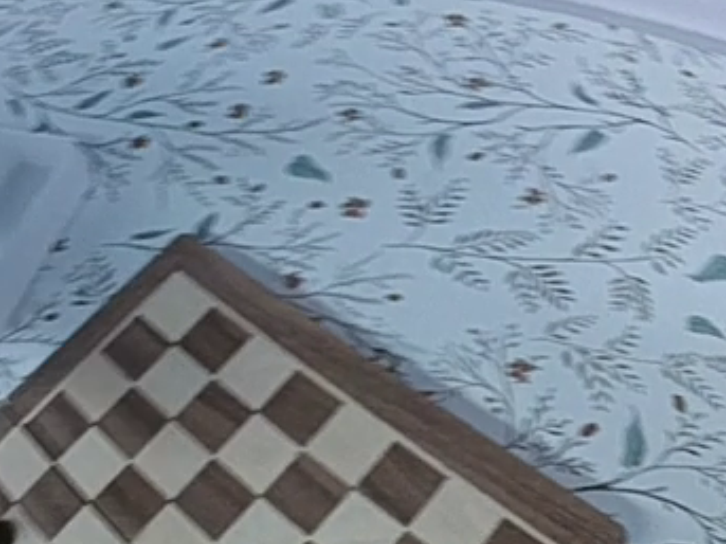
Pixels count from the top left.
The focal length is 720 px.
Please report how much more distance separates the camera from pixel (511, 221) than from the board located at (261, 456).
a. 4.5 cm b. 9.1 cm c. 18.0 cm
b.
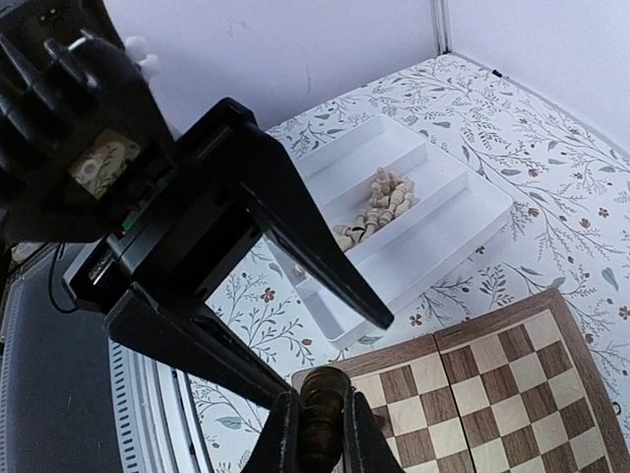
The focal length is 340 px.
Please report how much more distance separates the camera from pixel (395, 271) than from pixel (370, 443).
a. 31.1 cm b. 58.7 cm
a.
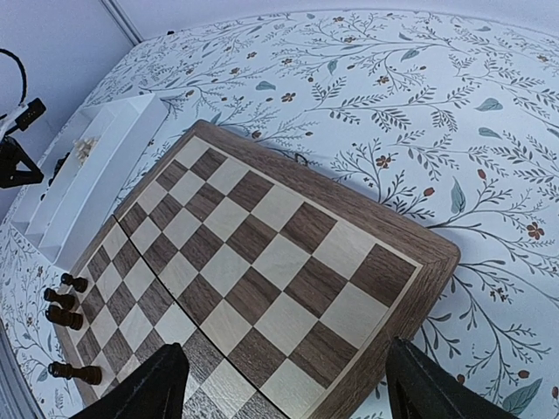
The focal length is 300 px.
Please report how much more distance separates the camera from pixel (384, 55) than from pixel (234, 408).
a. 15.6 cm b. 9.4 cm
a.
